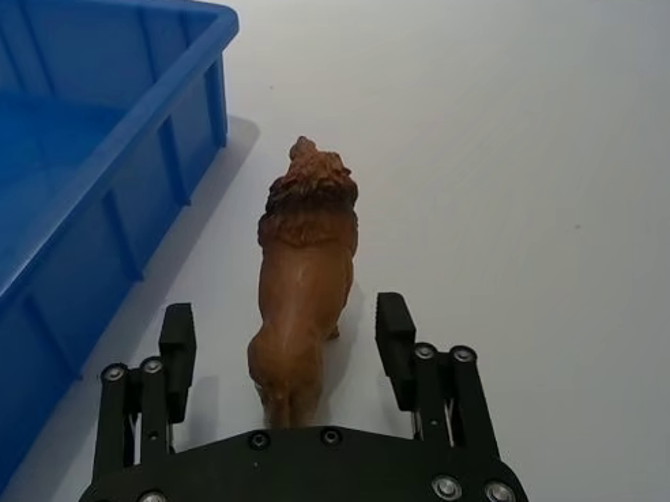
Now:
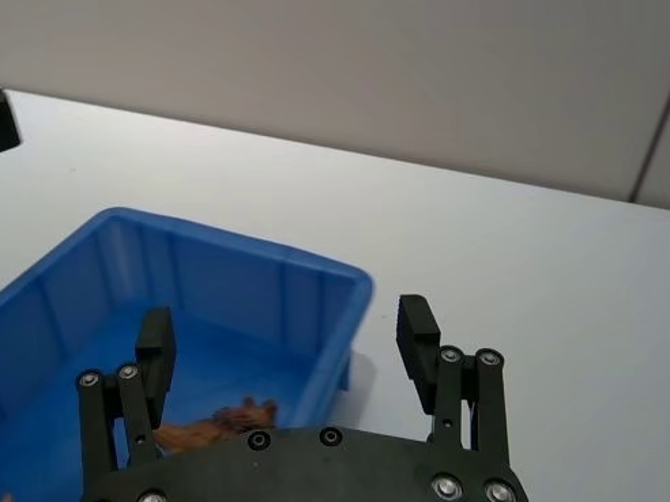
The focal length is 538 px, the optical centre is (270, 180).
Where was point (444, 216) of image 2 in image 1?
[347, 3]
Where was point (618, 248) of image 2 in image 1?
[522, 18]
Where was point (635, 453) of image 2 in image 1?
[508, 177]
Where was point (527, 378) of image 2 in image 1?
[413, 128]
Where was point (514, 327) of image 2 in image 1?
[406, 89]
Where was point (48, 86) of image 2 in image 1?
out of view
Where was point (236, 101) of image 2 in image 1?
out of view
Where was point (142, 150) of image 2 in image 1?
out of view
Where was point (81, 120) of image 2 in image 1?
out of view
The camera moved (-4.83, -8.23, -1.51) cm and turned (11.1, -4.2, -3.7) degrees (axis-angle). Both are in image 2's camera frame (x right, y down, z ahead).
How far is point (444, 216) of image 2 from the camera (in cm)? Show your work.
Match in image 1: (347, 3)
Lens distortion: small
Corrected for the turn = (347, 3) rotated by (-11.1, 4.2, 3.7) degrees = (391, 118)
Parallax in y = 118 - 216 = -98 px
Pixels from centre = 118 - 180 = -62 px
Depth = (focal length * move down - pixels from centre * move ahead) / parallax = (538 * (-8.23) - (-62) * (-1.51)) / (-98) = (-4427.74 - 93.62) / (-98) = -4521.36 / (-98) = 46.1 cm
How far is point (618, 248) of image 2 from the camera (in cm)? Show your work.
Match in image 1: (522, 18)
Lens distortion: small
Corrected for the turn = (522, 18) rotated by (-11.1, 4.2, 3.7) degrees = (568, 140)
Parallax in y = 140 - 248 = -108 px
Pixels from centre = 140 - 180 = -40 px
Depth = (focal length * move down - pixels from centre * move ahead) / parallax = (538 * (-8.23) - (-40) * (-1.51)) / (-108) = (-4427.74 - 60.4) / (-108) = -4488.14 / (-108) = 41.6 cm
